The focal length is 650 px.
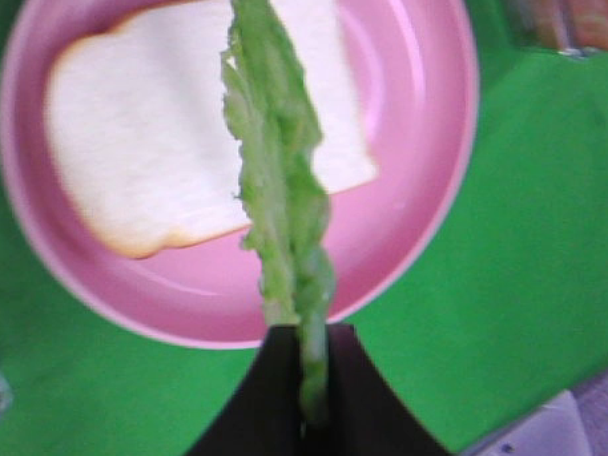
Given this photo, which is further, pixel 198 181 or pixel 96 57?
pixel 198 181

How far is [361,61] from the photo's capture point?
0.314m

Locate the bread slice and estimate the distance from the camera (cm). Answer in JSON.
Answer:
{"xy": [148, 136], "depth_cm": 26.9}

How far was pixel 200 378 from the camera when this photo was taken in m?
0.329

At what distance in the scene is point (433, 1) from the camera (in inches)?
11.91

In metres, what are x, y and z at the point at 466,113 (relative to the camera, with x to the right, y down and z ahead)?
(0.078, -0.055, 0.314)

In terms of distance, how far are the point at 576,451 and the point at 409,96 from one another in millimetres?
524

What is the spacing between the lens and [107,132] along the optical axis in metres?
0.263

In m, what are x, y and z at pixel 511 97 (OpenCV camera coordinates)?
(0.113, -0.071, 0.356)

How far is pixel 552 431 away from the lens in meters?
0.674

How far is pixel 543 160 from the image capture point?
37.3 cm

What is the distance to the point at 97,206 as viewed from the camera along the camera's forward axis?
271 millimetres

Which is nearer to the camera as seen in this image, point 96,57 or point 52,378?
point 96,57

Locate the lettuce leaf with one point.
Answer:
(278, 189)

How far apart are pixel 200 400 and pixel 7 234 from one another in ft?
0.399

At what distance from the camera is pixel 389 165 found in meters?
0.330

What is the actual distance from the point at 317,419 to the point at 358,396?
0.051 ft

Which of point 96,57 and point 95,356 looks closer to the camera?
point 96,57

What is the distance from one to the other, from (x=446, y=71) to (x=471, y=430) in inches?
8.52
